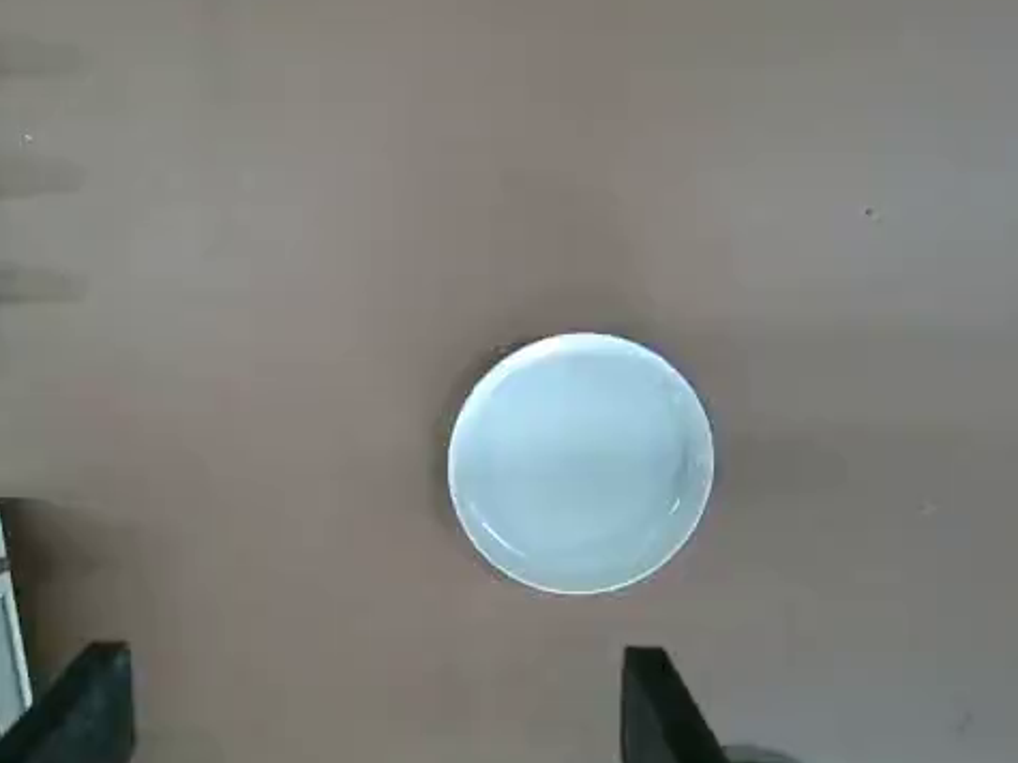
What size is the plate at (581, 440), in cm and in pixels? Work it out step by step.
Actual span ≈ 18.4 cm
Opposite edges: (448, 462), (712, 462)
Span in the image = 712 − 448 = 264 px
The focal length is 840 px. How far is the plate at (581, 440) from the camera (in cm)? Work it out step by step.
Distance = focal length × actual span / span in the image = 840 × 18.4 / 264 = 58.5 cm
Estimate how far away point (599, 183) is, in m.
0.57
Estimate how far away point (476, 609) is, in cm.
61.0
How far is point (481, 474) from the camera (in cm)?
59.0
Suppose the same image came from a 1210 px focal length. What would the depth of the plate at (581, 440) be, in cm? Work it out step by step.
Distance = focal length × actual span / span in the image = 1210 × 18.4 / 264 = 84.3 cm
